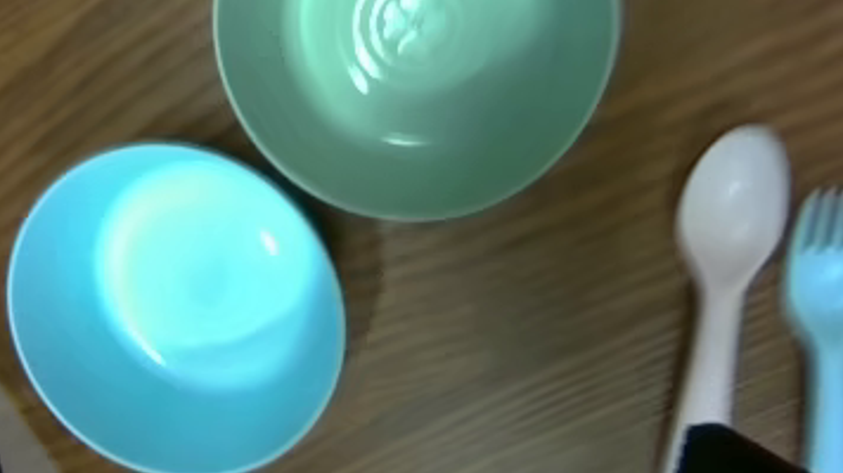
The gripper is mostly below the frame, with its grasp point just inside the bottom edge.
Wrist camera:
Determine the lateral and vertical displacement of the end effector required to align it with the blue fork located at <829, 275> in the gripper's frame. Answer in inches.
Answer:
It's 6.7in right and 2.5in down.
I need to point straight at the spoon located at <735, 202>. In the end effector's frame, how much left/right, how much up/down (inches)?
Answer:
It's 5.4in right and 1.6in down in the gripper's frame.
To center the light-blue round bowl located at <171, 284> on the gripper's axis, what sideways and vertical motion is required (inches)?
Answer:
Shift 2.5in left and 3.7in down.
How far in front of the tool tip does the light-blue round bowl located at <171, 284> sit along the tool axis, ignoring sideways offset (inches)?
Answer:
7.6in ahead.
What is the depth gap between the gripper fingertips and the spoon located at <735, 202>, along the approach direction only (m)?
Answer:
Approx. 0.161m.
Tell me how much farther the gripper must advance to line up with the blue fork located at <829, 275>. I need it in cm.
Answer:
Estimated 15.2cm.
